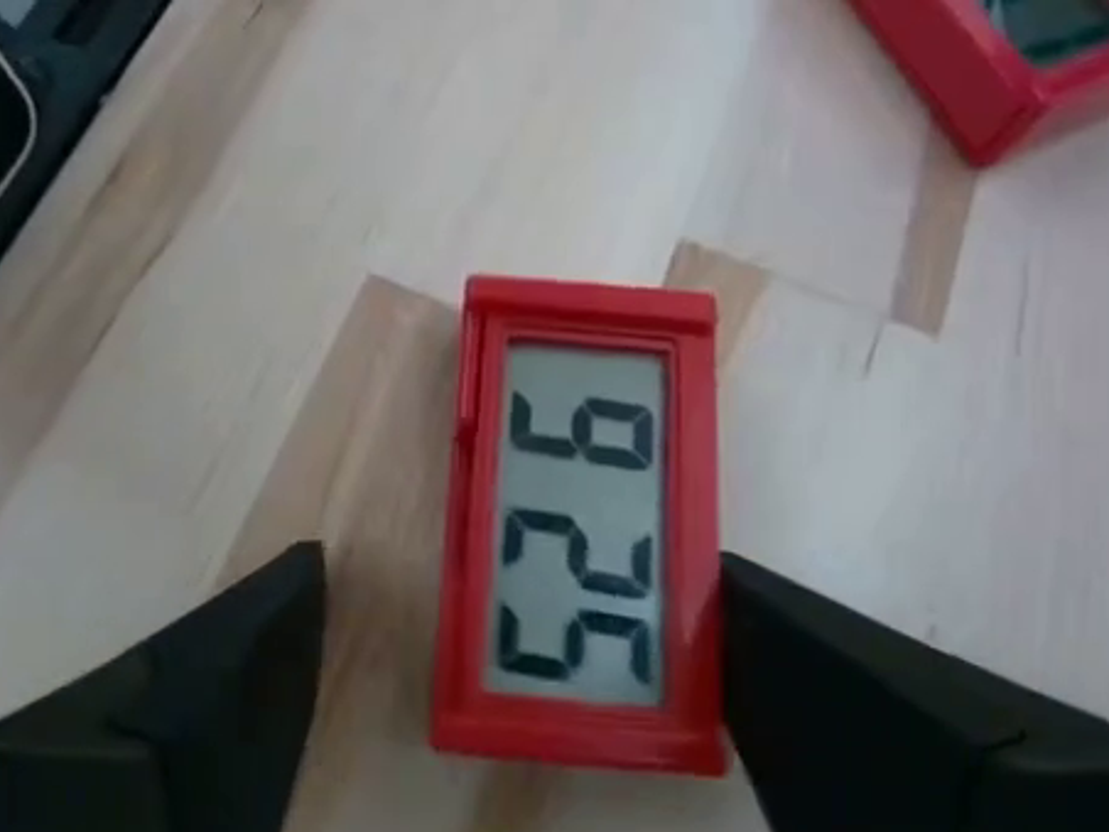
The camera is separated from the grey digit display located at (577,494) by 0.101 m.
To fit around the grey digit display located at (577,494), the fingers should spread 0.021 m.
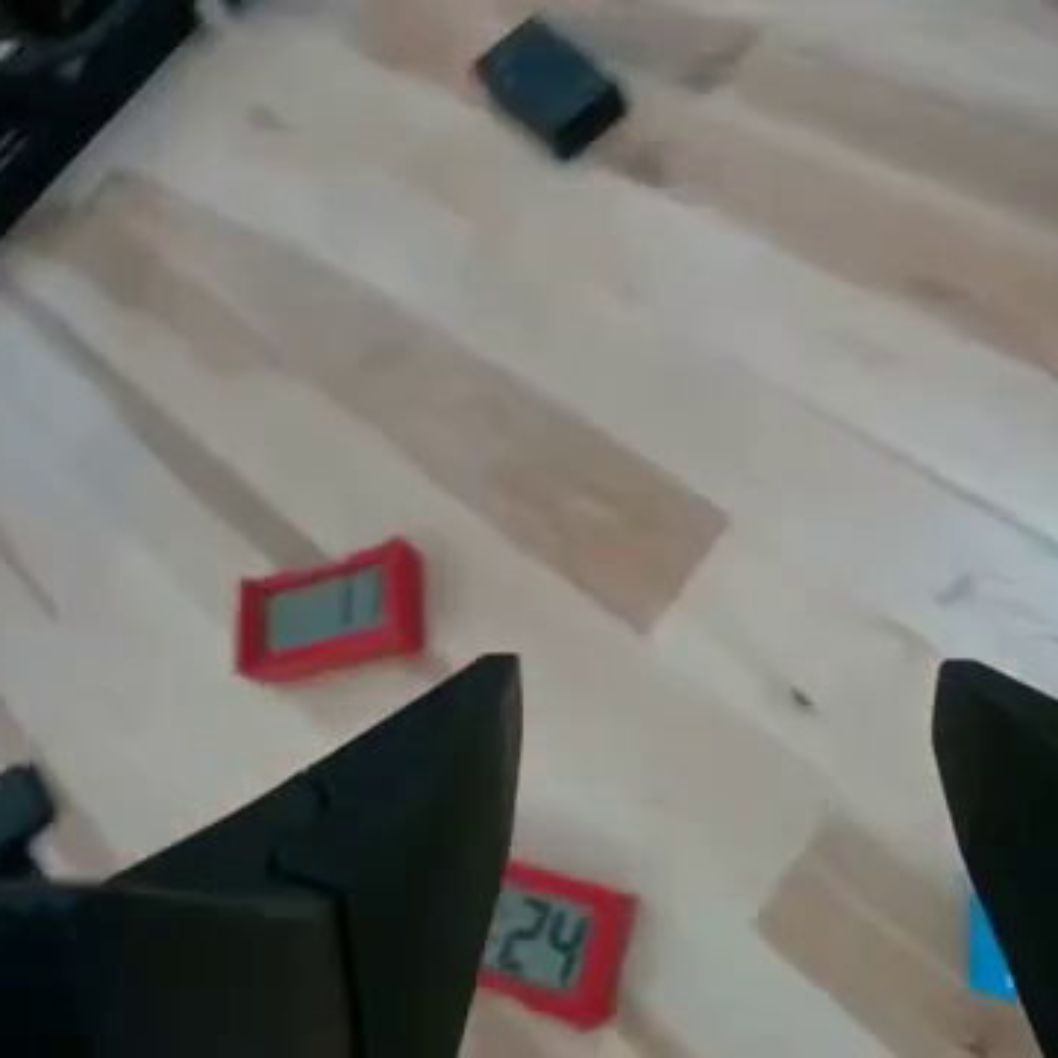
The camera is separated from the red clock located at (330,615) by 0.313 m.
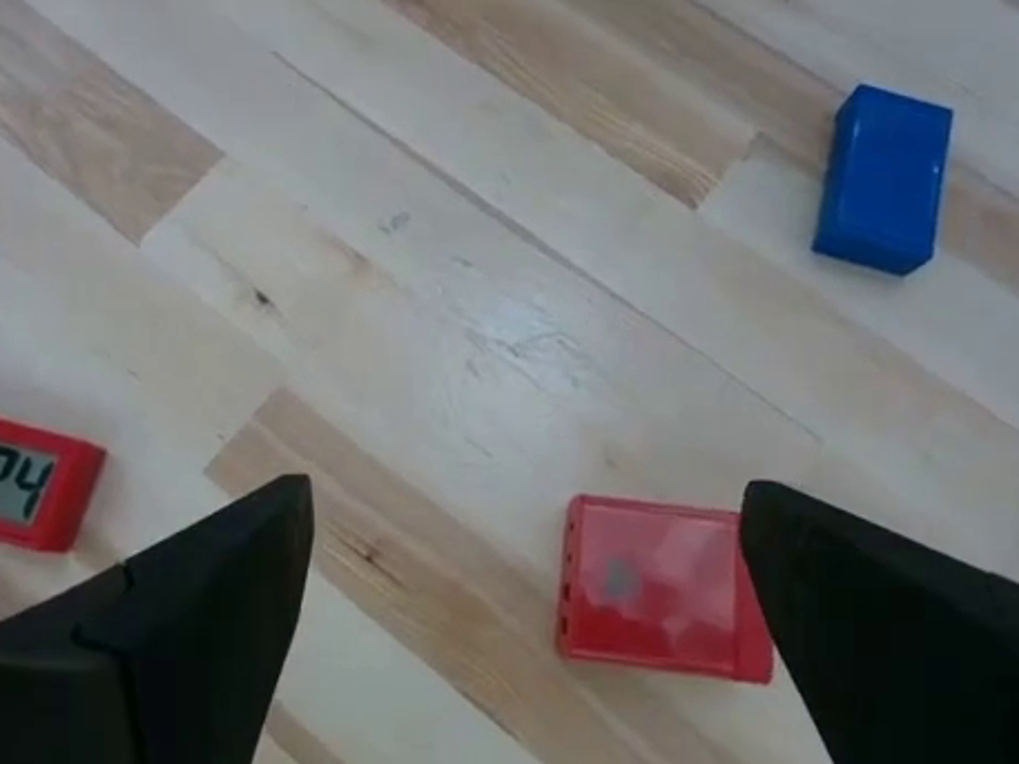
The camera is separated from the blue block located at (890,128) by 0.251 m.
